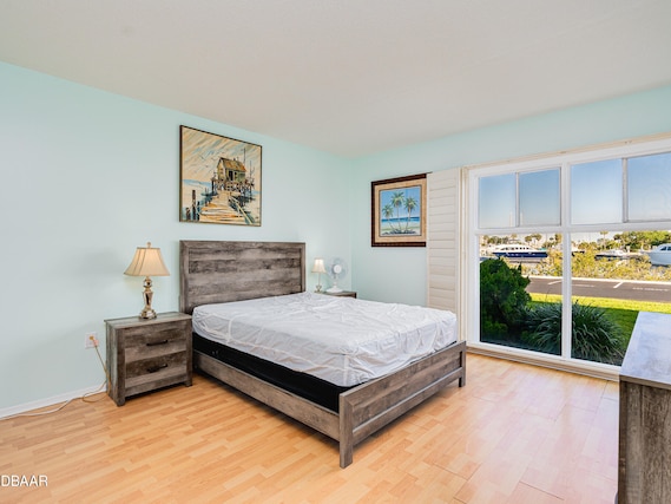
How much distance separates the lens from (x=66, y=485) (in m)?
1.76

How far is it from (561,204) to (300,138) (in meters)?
3.00

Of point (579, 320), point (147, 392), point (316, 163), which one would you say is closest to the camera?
point (147, 392)

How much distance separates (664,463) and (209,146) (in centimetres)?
387

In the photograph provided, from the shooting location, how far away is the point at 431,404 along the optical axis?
2.73 metres

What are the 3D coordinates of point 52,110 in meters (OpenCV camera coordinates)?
(-2.24, -1.12, 2.71)

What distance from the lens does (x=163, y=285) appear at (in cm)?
332

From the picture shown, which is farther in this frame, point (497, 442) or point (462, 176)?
point (462, 176)

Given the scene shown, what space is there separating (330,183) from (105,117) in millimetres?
2846

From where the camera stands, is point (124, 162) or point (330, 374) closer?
point (330, 374)

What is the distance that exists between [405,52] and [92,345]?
11.0 feet

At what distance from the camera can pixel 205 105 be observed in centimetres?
330

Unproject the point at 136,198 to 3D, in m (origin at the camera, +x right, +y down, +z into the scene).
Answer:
(-1.83, -0.49, 3.15)

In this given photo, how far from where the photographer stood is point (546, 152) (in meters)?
3.55

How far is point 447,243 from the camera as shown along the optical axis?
421cm

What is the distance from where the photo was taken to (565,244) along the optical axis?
3569mm

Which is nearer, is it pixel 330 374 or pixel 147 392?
pixel 330 374

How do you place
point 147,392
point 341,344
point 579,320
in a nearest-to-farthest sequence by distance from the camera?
point 341,344
point 147,392
point 579,320

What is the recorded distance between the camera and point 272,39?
2.27m

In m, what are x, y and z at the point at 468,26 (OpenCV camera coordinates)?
(0.82, -1.38, 2.15)

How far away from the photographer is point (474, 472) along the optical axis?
1897 mm

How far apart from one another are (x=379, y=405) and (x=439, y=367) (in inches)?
31.1

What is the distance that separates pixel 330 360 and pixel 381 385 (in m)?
0.38
